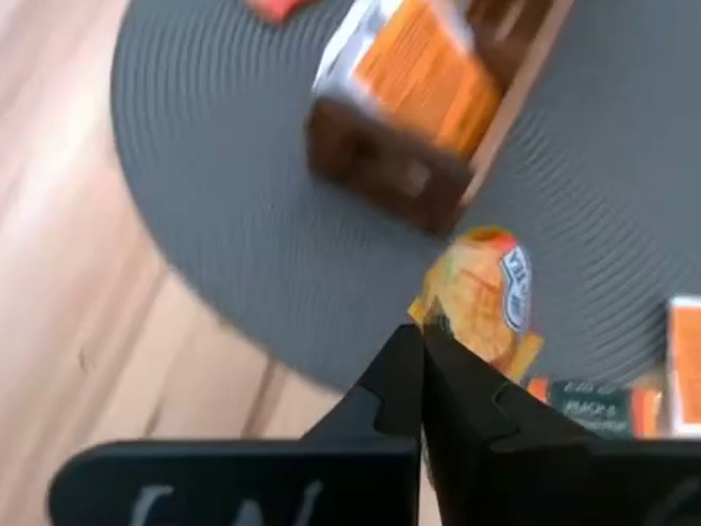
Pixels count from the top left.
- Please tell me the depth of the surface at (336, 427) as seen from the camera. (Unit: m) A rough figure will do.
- approximately 0.06 meters
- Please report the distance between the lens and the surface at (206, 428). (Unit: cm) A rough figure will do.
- approximately 20 centimeters
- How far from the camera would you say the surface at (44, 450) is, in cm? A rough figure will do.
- approximately 20 centimeters
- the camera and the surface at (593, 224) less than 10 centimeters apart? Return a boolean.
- false
